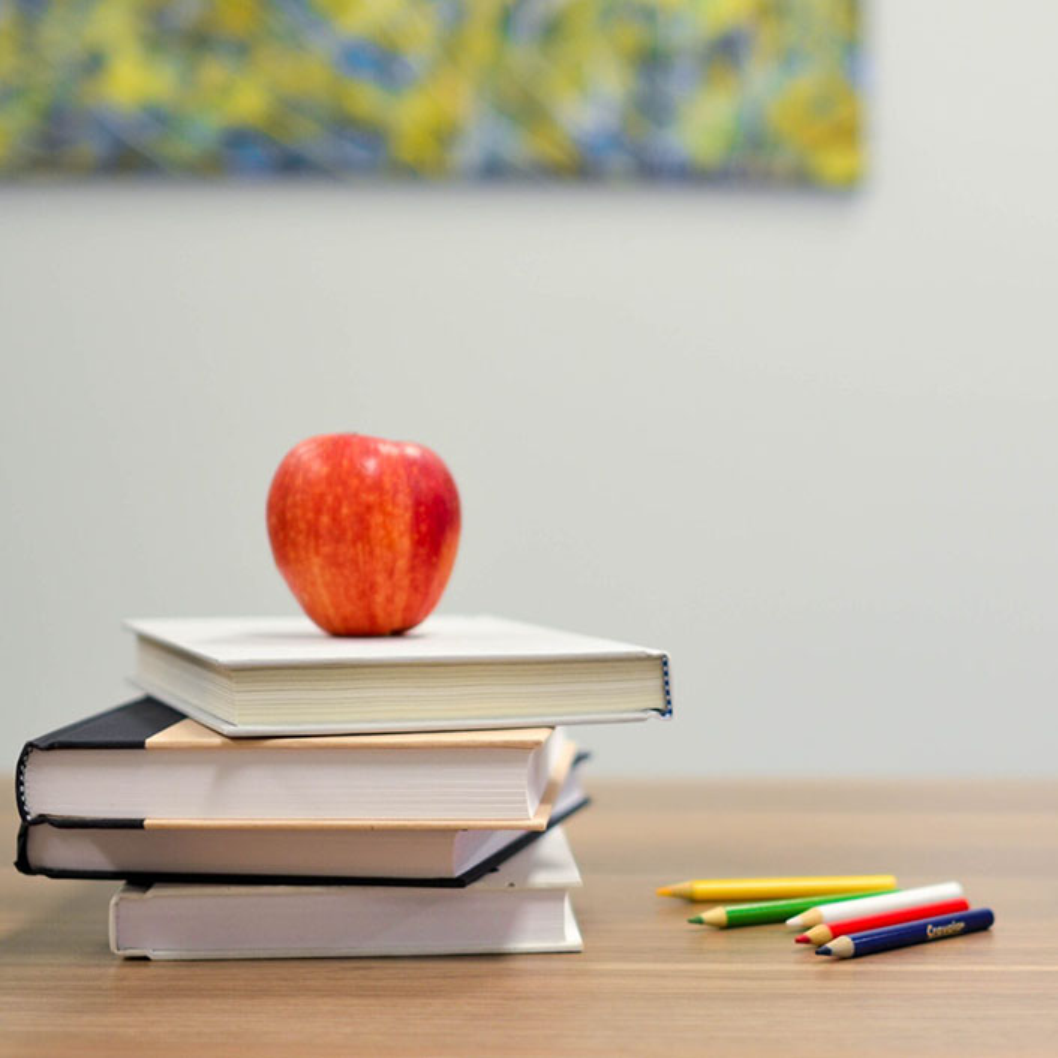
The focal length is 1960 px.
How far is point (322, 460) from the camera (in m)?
0.86
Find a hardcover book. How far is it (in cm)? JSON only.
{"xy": [271, 851], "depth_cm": 72.3}
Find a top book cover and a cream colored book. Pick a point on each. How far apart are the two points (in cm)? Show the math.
Top book cover: pixel (391, 678), depth ≈ 72.4 cm
Cream colored book: pixel (291, 775), depth ≈ 70.8 cm
Offset in the image plane ≈ 4.9 cm
Depth offset = 72.4 - 70.8 = 1.6 cm
Distance = √(offset in the image plane² + depth offset²) = √(4.9² + 1.6²) = 5.2 cm
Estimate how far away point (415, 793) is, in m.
0.71
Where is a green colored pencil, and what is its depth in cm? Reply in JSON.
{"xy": [771, 910], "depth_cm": 74.8}
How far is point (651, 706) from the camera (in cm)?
74.4
